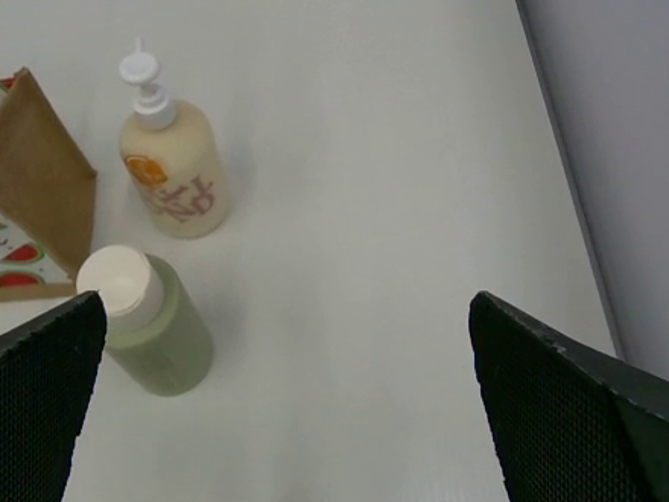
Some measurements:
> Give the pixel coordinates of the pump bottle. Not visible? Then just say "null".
(172, 166)
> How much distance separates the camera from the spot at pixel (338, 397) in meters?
0.484
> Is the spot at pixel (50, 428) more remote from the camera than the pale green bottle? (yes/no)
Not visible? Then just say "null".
no
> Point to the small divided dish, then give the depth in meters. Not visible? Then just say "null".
null
